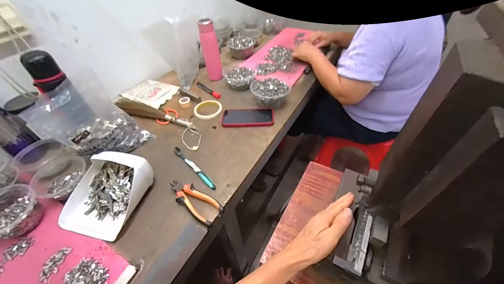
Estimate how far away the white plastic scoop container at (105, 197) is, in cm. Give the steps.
Edges: (131, 153), (85, 235)
Physical size across the line of sight ≈ 21.0 cm
Size in pixels = √((131 - 85)² + (235 - 153)²) = 94 px
Focal length ≈ 210 px
Depth = focal length × physical size / size in pixels = 210 × 21.0 / 94 = 46.9 cm
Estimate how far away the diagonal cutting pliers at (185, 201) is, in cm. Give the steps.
Edges: (171, 187), (212, 222)
Physical size across the line of sight ≈ 12.5 cm
Size in pixels = √((212 - 171)² + (222 - 187)²) = 54 px
Depth = focal length × physical size / size in pixels = 210 × 12.5 / 54 = 48.6 cm
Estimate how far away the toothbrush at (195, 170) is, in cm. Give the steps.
Edges: (174, 148), (215, 189)
Physical size across the line of sight ≈ 15.4 cm
Size in pixels = √((215 - 174)² + (189 - 148)²) = 58 px
Depth = focal length × physical size / size in pixels = 210 × 15.4 / 58 = 55.8 cm
